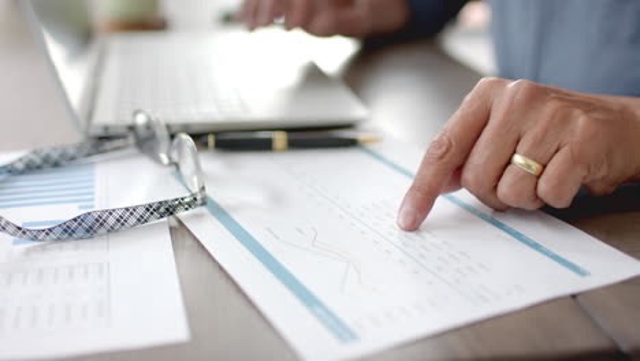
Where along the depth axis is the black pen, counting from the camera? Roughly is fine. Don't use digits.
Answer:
Sixty-seven centimetres.
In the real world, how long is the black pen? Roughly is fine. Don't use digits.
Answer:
Thirteen centimetres.
